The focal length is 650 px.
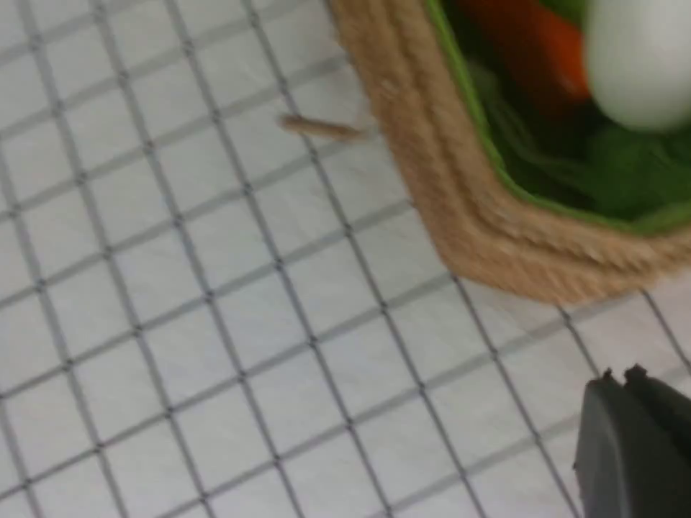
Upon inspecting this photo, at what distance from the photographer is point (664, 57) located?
0.242 meters

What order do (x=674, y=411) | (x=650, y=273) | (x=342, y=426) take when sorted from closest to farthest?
(x=674, y=411) → (x=650, y=273) → (x=342, y=426)

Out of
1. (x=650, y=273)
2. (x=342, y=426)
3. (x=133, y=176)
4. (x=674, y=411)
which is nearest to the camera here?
(x=674, y=411)

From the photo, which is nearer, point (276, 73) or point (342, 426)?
point (342, 426)

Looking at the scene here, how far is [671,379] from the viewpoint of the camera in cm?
31.3

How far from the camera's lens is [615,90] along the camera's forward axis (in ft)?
0.840

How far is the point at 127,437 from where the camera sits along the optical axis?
0.338 meters

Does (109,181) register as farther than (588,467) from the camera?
Yes

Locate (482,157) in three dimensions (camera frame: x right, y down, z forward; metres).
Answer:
(0.046, -0.034, 0.217)

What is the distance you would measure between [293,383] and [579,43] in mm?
214

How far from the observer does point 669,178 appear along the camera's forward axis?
0.267 metres

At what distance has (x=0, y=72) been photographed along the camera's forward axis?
390 mm

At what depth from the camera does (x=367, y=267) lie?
34.0 centimetres

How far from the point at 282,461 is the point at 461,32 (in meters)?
0.232

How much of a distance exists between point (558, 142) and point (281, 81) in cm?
15.7

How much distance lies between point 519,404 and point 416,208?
0.364ft

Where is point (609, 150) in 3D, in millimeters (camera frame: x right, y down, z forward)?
(116, -48, 285)

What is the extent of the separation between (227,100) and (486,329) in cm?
18.9

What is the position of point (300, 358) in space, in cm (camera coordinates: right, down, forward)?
(-2.3, 5.1, 33.5)

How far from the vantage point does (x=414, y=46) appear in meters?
0.230

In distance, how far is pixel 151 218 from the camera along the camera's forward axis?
360mm

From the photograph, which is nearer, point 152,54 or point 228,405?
point 228,405

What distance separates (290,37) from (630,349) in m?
0.247
